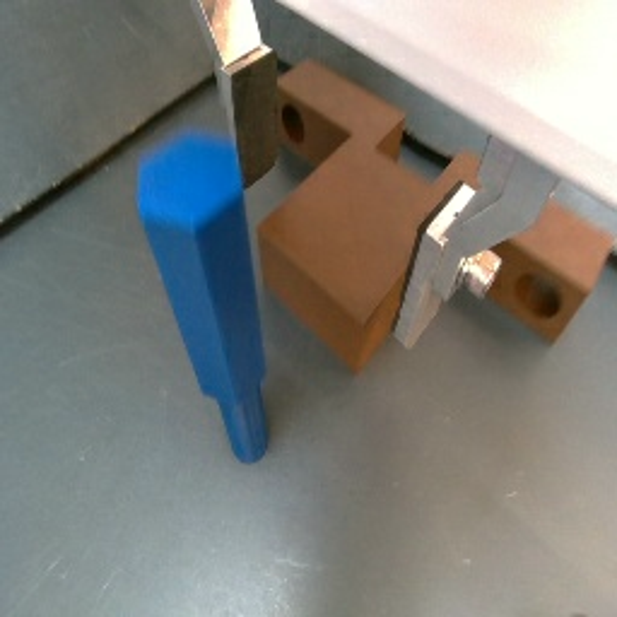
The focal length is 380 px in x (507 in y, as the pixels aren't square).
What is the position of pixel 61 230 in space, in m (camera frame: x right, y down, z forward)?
(-0.136, -0.034, 0.212)

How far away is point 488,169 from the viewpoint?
10.1 centimetres

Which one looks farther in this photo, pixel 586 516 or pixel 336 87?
pixel 336 87

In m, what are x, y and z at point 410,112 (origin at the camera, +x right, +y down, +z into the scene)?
(0.069, -0.094, 0.236)

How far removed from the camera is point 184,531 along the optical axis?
5.45 inches

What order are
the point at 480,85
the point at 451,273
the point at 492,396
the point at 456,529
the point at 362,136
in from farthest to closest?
1. the point at 362,136
2. the point at 492,396
3. the point at 456,529
4. the point at 451,273
5. the point at 480,85

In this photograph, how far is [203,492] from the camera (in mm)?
145

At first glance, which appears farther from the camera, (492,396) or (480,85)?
(492,396)

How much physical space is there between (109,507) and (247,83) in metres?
0.137

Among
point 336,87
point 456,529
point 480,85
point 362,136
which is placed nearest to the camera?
point 480,85

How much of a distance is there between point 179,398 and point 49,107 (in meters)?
0.159

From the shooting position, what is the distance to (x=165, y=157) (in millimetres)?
77

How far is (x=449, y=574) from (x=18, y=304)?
21.5 centimetres

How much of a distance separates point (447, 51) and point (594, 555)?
0.143 meters

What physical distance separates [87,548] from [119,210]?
0.139 meters

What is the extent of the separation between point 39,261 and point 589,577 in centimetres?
26.6

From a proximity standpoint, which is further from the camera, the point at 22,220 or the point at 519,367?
the point at 22,220

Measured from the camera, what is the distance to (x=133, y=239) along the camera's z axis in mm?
207

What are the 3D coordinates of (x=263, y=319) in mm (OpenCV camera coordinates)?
(-18, 3, 182)

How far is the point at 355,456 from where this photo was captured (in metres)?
0.150

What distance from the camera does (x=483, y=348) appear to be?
0.566ft

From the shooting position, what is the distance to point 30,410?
161 millimetres

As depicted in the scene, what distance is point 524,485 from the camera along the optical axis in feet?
0.473
